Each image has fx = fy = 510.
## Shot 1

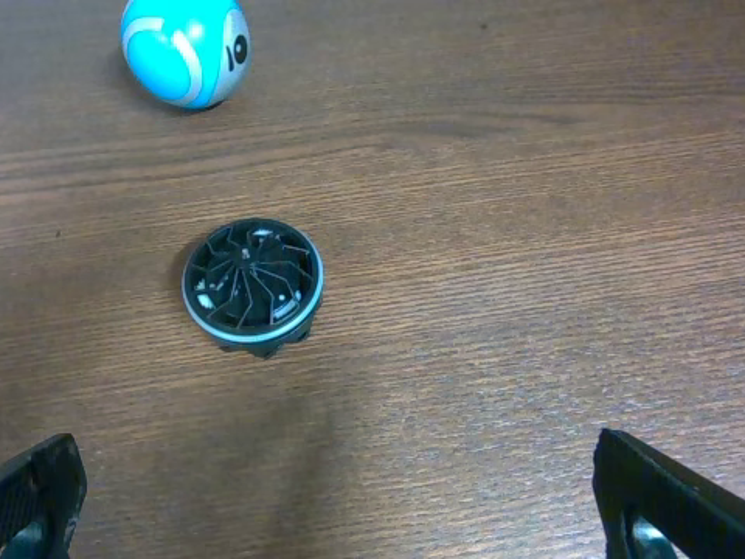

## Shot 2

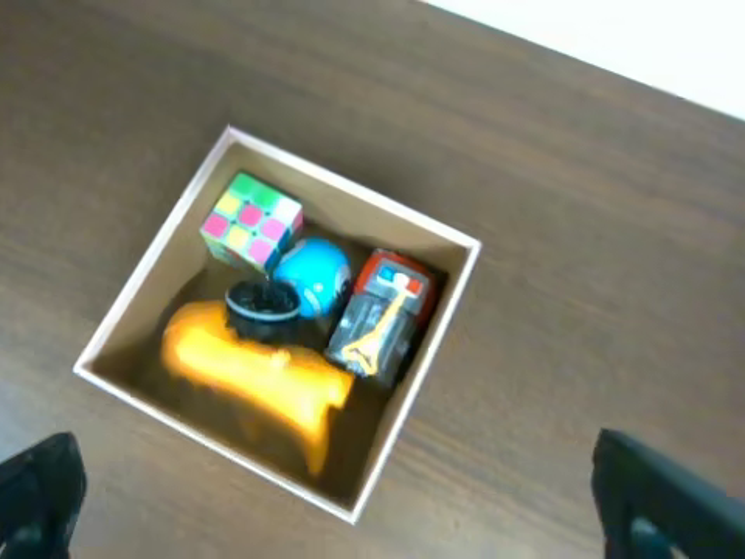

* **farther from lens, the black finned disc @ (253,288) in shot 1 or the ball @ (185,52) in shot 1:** ball
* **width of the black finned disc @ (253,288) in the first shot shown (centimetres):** 5.3
